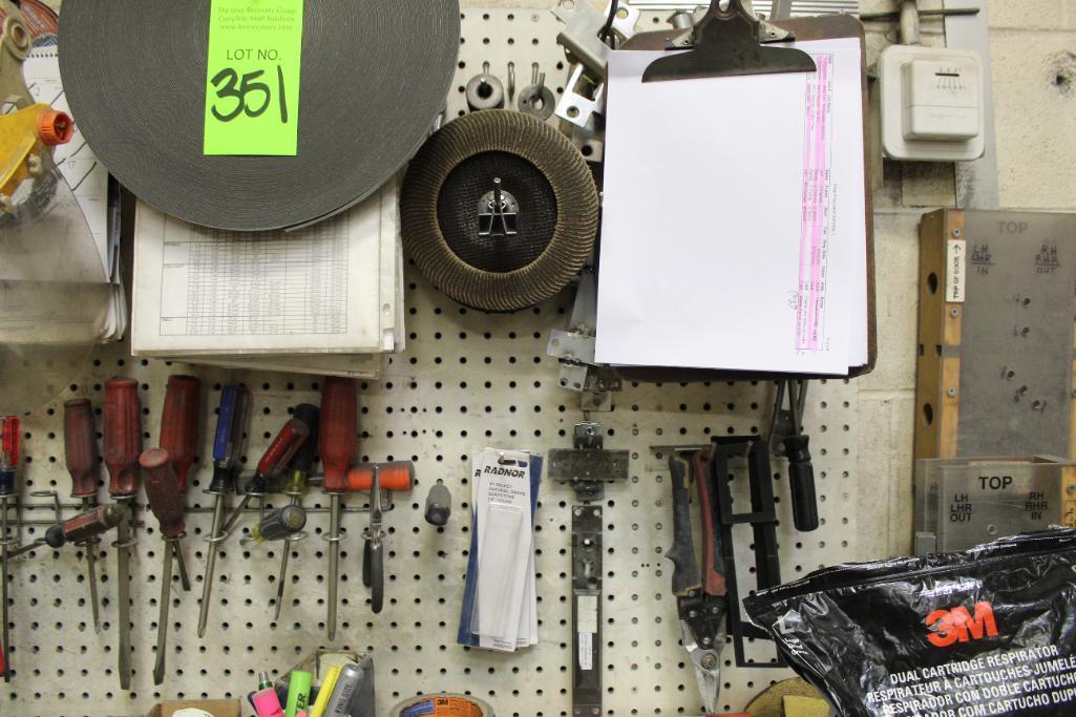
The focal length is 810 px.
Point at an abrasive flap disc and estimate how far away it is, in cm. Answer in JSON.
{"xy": [500, 211], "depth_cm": 67.7}
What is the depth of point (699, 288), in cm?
68.5
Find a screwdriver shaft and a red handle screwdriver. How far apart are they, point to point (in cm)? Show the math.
Screwdriver shaft: at (125, 591), depth: about 73.2 cm
Red handle screwdriver: at (122, 493), depth: about 72.6 cm
Difference in the image plane: about 8.9 cm
Depth difference = 73.2 - 72.6 = 0.6 cm
Straight-line distance = sqrt(difference in the image plane^2 + depth difference^2) = sqrt(8.9^2 + 0.6^2) = 8.9 cm
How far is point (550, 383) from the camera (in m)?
0.765
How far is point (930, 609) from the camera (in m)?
0.633
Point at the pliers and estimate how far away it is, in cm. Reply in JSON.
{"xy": [690, 577], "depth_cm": 72.1}
